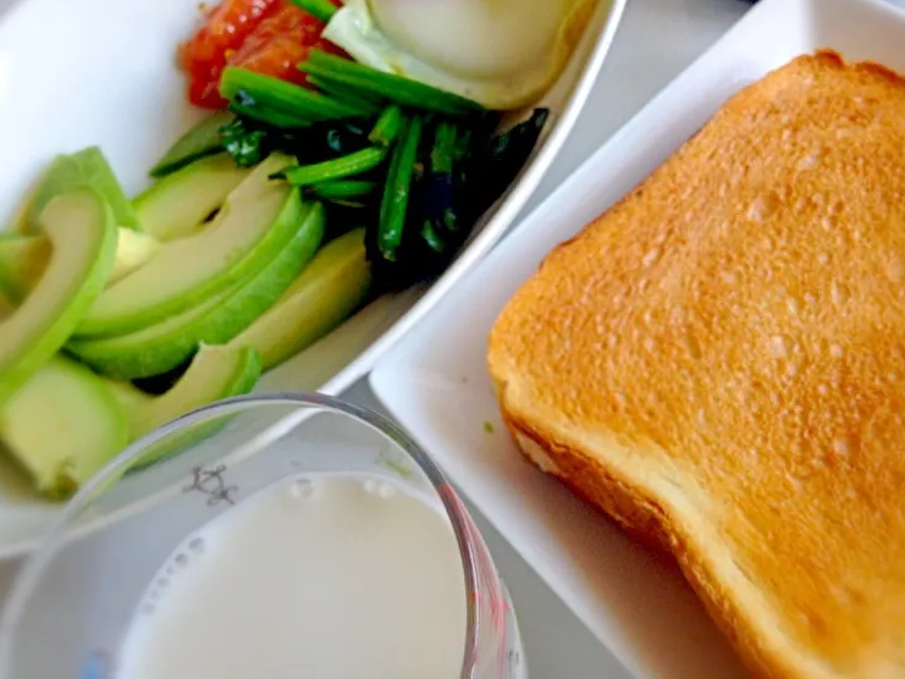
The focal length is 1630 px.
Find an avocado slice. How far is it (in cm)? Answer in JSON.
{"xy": [205, 315], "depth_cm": 38.9}
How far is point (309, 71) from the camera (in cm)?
42.9
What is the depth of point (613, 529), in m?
0.345
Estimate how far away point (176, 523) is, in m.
0.342
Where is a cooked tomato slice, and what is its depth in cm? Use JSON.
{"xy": [252, 20], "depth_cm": 44.6}
